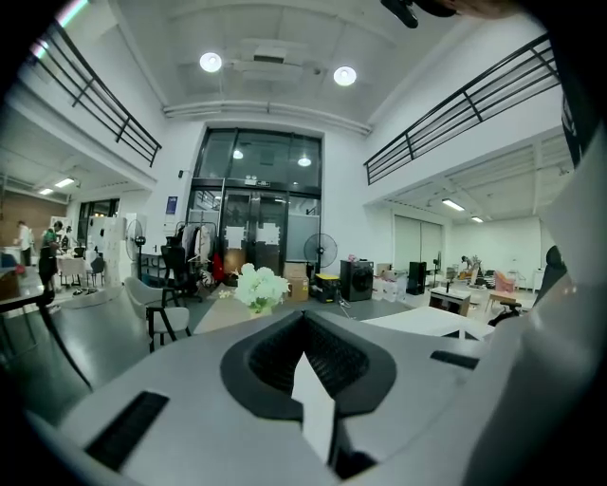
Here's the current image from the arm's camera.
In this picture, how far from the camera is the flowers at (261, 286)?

38.2 centimetres.

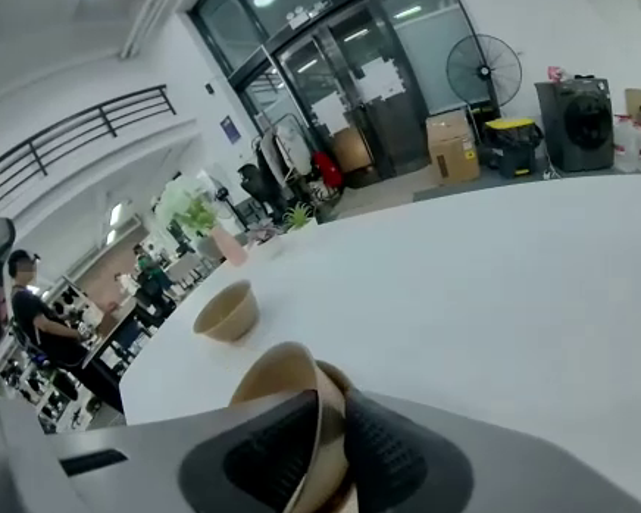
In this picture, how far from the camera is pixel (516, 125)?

150.7 centimetres.

